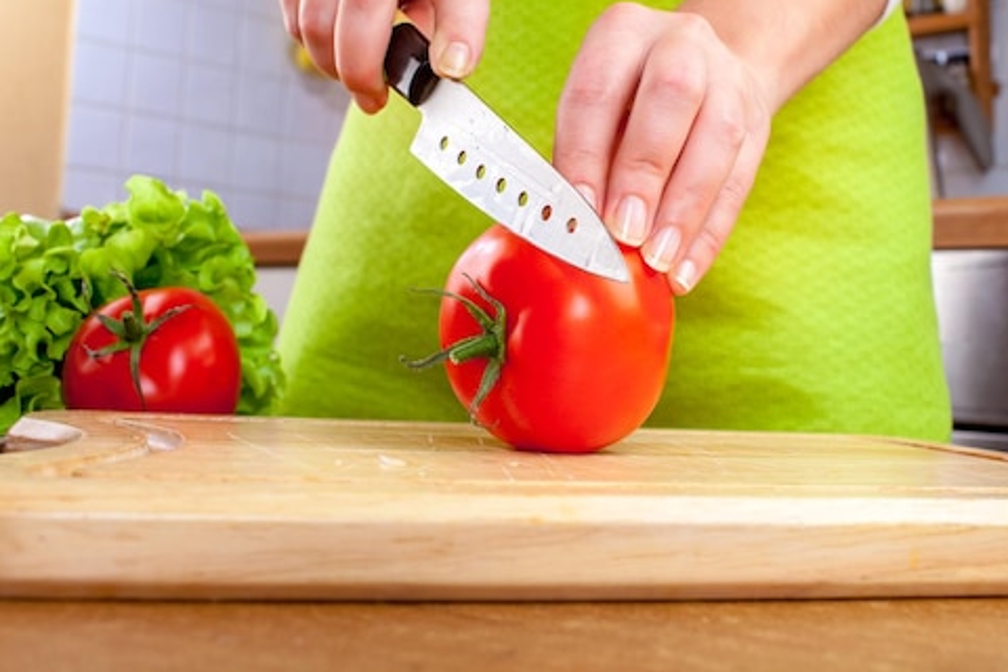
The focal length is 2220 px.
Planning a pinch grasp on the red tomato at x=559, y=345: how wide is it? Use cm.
8.4 centimeters
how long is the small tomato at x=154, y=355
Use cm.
7.5 centimeters
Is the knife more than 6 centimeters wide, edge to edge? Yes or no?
no
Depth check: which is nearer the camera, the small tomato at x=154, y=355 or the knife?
the knife
